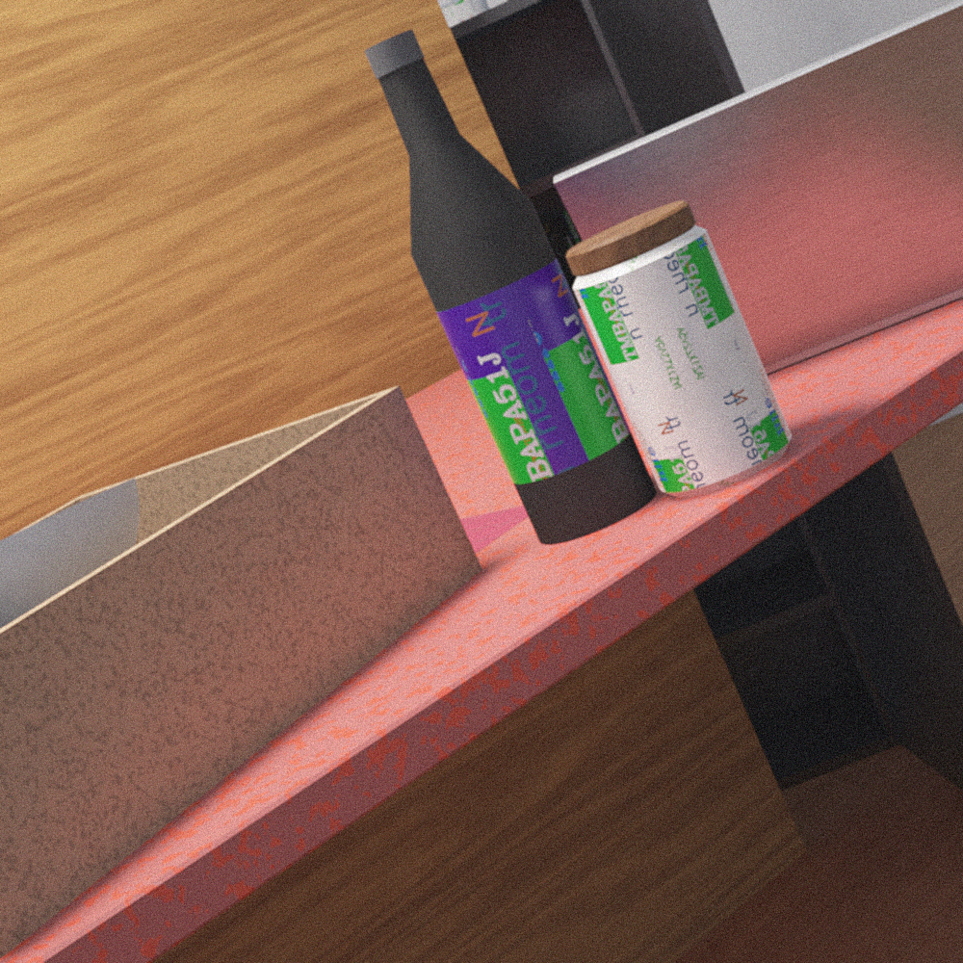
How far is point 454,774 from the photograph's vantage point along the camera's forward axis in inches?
79.30

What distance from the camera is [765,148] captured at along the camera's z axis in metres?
1.189

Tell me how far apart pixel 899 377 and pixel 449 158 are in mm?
300

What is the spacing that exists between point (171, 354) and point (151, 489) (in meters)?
0.685

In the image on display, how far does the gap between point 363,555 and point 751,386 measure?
23.4 centimetres

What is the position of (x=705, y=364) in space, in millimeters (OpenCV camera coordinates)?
(123, -64, 1014)

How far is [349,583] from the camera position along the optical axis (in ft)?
3.303

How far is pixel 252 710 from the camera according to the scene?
3.060 ft

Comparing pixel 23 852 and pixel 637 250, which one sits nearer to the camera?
pixel 23 852

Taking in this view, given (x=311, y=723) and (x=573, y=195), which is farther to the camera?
(x=573, y=195)

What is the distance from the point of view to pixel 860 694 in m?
2.645

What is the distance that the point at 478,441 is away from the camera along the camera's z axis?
5.070 ft

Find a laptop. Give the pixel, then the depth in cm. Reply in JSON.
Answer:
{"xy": [815, 190], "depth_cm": 120.4}

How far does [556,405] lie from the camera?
104.8cm

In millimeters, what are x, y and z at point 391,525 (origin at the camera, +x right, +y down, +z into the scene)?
(-51, 25, 1043)

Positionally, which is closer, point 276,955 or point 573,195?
point 573,195

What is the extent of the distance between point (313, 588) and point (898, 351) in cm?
42.5

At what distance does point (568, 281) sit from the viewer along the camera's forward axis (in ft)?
8.097
